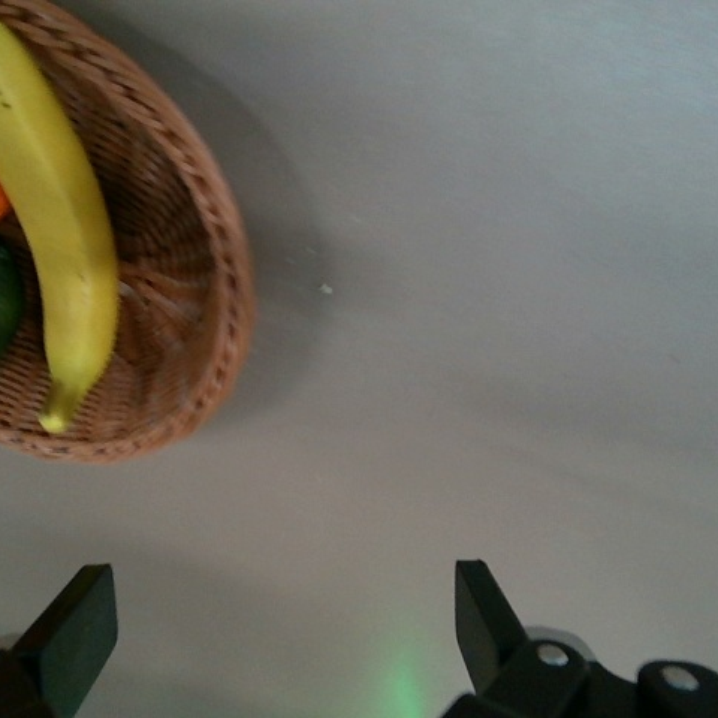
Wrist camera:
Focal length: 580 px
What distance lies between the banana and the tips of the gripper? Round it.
Something like 9 inches.

